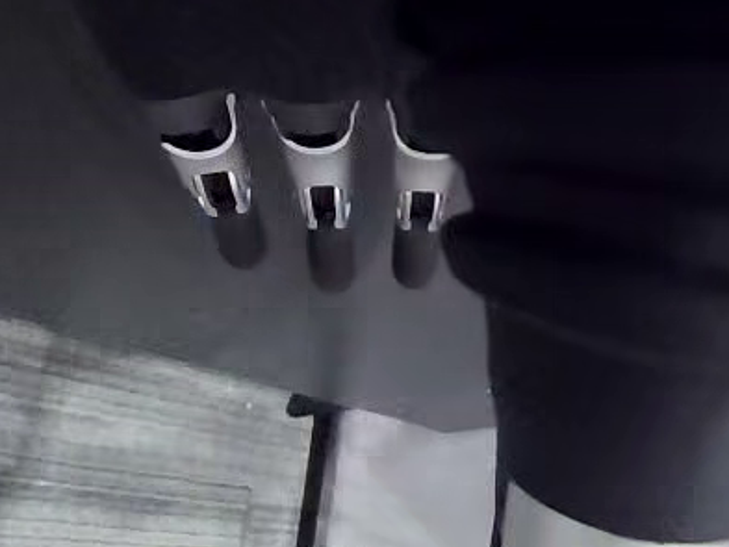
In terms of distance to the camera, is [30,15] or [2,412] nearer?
[30,15]

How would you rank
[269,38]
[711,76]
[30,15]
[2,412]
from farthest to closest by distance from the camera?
[2,412], [30,15], [269,38], [711,76]

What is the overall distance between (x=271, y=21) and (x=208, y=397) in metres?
0.68

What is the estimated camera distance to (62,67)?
164 millimetres

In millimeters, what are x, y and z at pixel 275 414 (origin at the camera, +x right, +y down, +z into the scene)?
(-114, 183, 726)

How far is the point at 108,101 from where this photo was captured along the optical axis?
0.17 m

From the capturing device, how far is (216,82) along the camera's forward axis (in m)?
0.07

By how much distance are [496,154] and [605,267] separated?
1.4cm

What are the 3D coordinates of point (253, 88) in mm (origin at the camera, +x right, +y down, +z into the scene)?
(-13, -21, 73)

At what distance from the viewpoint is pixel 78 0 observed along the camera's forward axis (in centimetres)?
7.0

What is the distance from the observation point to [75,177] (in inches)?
8.32

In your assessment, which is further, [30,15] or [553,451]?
[30,15]

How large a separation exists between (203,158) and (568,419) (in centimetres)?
8.5

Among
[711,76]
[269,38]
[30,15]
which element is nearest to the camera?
[711,76]

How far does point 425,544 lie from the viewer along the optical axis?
1.905ft

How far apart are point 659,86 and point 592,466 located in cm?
3.3

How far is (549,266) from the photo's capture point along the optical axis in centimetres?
4.7

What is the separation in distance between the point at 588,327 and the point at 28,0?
0.15 meters

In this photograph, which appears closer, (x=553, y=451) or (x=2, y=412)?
(x=553, y=451)

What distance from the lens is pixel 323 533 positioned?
0.70 m

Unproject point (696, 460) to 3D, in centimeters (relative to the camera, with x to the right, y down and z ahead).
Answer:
(3.0, 1.7, 4.5)

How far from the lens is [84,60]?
16.2cm
